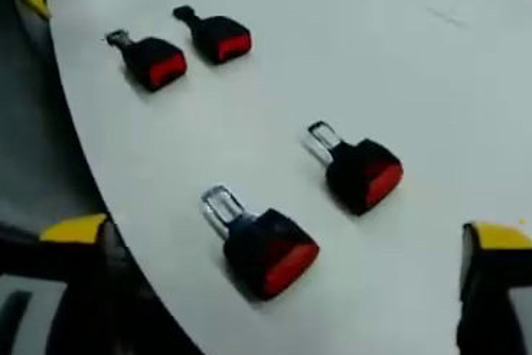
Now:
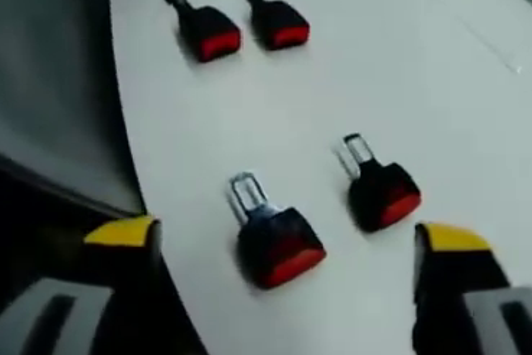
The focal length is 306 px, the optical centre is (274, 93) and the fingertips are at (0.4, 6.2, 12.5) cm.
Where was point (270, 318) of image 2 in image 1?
[278, 326]
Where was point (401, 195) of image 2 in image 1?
[381, 169]
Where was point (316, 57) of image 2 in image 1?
[263, 61]
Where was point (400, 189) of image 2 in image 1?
[378, 164]
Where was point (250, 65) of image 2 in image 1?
[200, 83]
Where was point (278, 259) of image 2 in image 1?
[271, 265]
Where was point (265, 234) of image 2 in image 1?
[251, 243]
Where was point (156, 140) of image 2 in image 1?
[121, 175]
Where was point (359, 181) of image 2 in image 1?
[334, 166]
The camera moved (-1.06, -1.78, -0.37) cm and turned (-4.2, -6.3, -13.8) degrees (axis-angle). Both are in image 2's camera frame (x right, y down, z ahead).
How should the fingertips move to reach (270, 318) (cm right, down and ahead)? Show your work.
In image 1: (278, 326)
Lens distortion: large, but it mostly cancels out here
Corrected for the turn = (278, 326) rotated by (4.2, 6.3, 13.8) degrees = (260, 291)
Disparity in y = 291 - 318 = -27 px
Pixels from centre = 291 - 93 = 198 px
Depth = (focal length * move down - pixels from centre * move ahead) / disparity = (306 * (-1.78) - 198 * (-0.37)) / (-27) = (-544.68 - (-73.26)) / (-27) = -471.42 / (-27) = 17.5 cm
Right of the camera ≈ -0.3 cm
Down from the camera ≈ 16.0 cm
Offset = (right, down, depth) - fingertips = (-0.3, 16.0, 17.5) - (0.4, 6.2, 12.5) = (-0.7, 9.8, 5.0) cm
Would the fingertips close on that exact spot? no
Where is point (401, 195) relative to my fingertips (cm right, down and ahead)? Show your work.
In image 1: (381, 169)
Lens distortion: too large to triangulate
Depth ≈ 21.6 cm
Right of the camera ≈ 10.0 cm
Down from the camera ≈ 8.0 cm
Offset = (right, down, depth) - fingertips = (10.0, 8.0, 21.6) - (0.4, 6.2, 12.5) = (9.6, 1.8, 9.1) cm
Would the fingertips close on that exact spot? no
